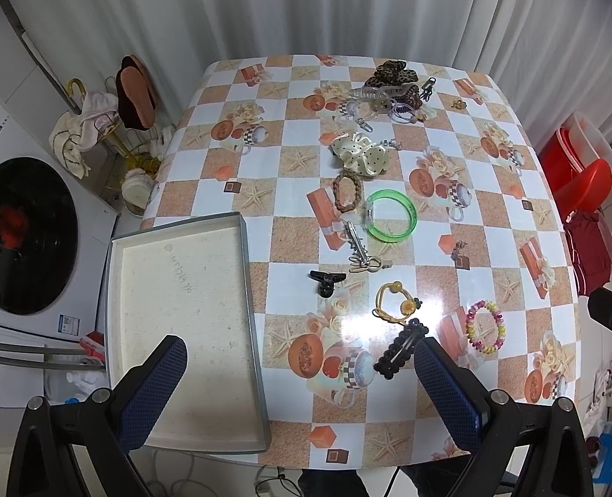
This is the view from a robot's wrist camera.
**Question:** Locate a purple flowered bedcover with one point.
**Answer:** I can't answer that: there isn't a purple flowered bedcover in the photo.

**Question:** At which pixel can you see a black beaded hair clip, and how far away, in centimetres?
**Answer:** (400, 350), 29.8 cm

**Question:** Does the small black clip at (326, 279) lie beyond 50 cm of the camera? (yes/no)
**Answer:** No.

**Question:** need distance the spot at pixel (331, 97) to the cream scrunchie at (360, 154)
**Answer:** Roughly 18.7 cm.

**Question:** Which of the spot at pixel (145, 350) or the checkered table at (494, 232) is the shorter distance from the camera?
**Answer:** The spot at pixel (145, 350).

